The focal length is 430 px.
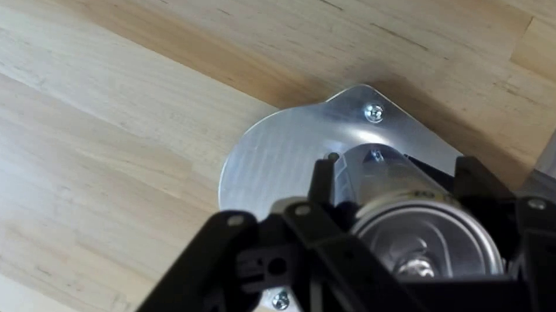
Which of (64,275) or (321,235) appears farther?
(64,275)

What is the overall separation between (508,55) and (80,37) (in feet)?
1.021

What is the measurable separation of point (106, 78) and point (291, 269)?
10.60 inches

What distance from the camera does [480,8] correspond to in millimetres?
278

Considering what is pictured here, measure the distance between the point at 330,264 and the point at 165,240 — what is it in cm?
28.5

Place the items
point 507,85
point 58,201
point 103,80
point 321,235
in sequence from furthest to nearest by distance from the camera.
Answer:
point 58,201, point 103,80, point 507,85, point 321,235

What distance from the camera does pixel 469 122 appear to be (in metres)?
0.296

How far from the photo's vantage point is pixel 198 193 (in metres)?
0.344

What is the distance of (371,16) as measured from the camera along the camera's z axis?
292mm

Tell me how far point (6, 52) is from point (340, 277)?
1.167ft

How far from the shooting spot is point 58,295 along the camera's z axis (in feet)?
1.264

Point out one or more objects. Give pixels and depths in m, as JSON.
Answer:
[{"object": "can", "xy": [430, 237], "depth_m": 0.130}]

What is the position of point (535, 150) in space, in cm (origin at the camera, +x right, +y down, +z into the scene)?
(18.4, -0.4, 29.1)

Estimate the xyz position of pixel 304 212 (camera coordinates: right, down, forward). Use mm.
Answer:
(8, 16, 124)

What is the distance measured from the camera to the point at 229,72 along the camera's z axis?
1.047 ft

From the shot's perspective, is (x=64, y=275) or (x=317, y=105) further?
(x=64, y=275)

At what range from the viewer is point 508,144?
11.57 inches

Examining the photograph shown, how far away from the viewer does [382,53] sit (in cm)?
29.6
